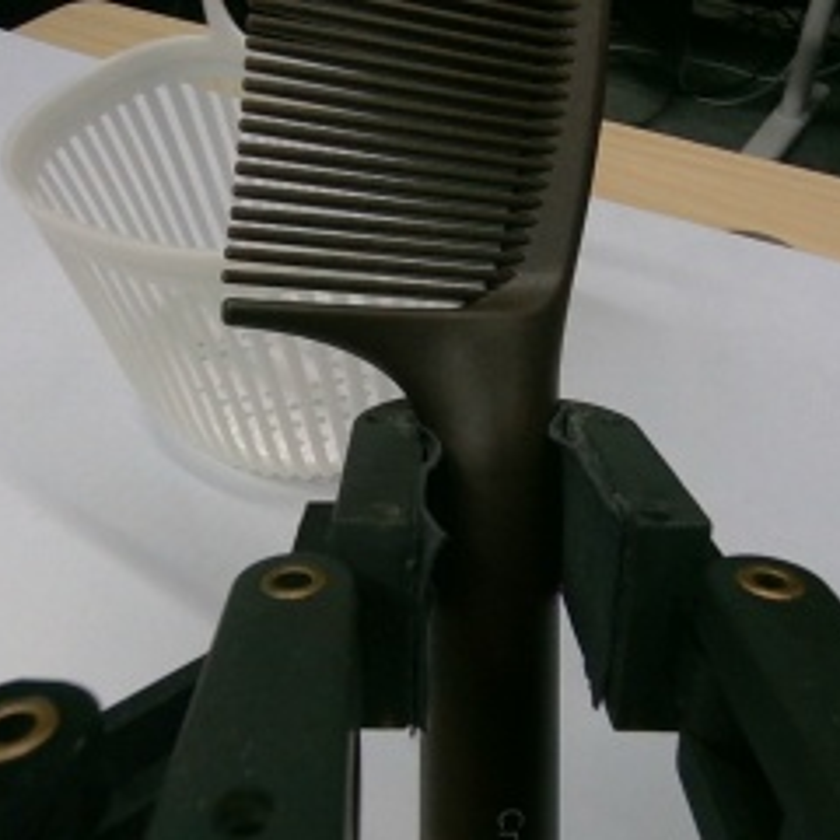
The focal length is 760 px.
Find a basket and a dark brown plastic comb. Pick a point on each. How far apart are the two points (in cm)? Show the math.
Basket: pixel (120, 152), depth: about 24.8 cm
Dark brown plastic comb: pixel (425, 106), depth: about 8.1 cm
Gap across the image: about 11.3 cm
Depth gap = 24.8 - 8.1 = 16.7 cm
Distance = sqrt(gap across the image^2 + depth gap^2) = sqrt(11.3^2 + 16.7^2) = 20.2 cm
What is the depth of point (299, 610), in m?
0.060
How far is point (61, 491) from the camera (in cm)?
24.9
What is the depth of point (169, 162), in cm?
26.3
